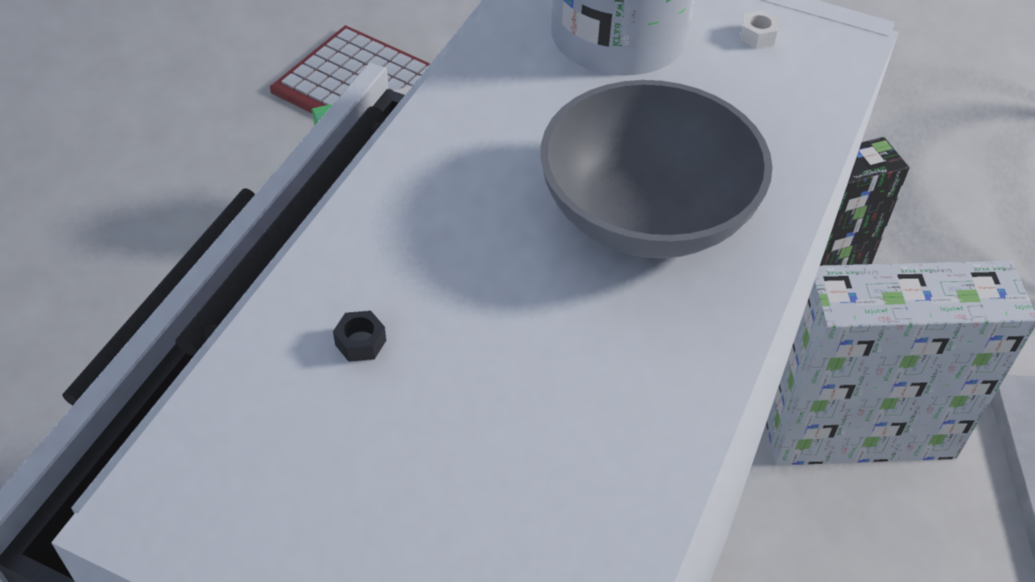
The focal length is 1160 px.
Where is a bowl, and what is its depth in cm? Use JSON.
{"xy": [655, 167], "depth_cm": 47.3}
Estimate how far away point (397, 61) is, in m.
1.276
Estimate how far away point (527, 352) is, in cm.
41.7
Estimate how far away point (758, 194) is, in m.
0.428
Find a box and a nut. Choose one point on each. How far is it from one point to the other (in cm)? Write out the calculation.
Box: pixel (897, 360), depth ~ 86.6 cm
Nut: pixel (359, 325), depth ~ 41.8 cm
Offset in the image plane ~ 34.4 cm
Depth offset = 86.6 - 41.8 = 44.8 cm
Straight-line distance = sqrt(offset in the image plane**2 + depth offset**2) = sqrt(34.4**2 + 44.8**2) = 56.5 cm
